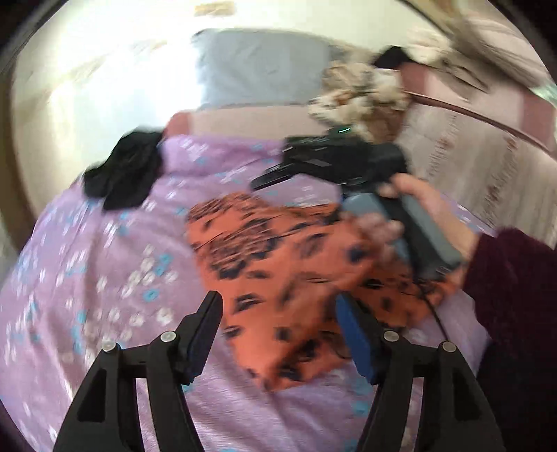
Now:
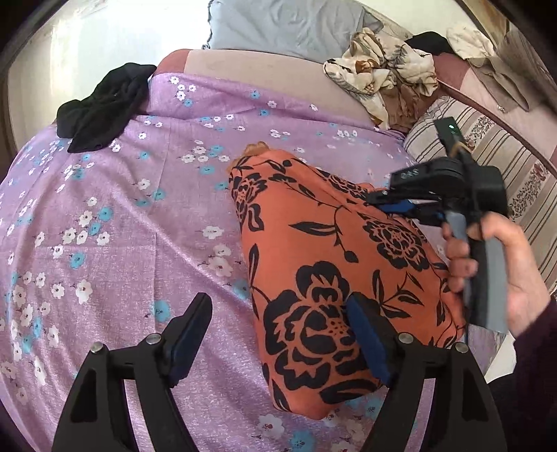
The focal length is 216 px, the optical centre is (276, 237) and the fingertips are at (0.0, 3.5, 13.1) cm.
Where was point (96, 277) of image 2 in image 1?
[174, 303]
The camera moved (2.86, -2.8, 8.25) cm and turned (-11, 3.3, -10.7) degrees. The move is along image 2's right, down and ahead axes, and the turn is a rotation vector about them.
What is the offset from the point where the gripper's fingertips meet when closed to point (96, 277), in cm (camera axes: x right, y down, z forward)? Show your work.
Same point in image 1: (174, 303)
Lens distortion: too large to triangulate
Depth by eye ≈ 15.6 cm
Right of the camera ≈ -18.1 cm
Down from the camera ≈ 4.0 cm
From the fingertips = (right, down, depth) - fingertips = (-18.1, 4.0, 15.6) - (0.0, 3.5, 13.1) = (-18.1, 0.5, 2.5) cm
Between the fingers? no
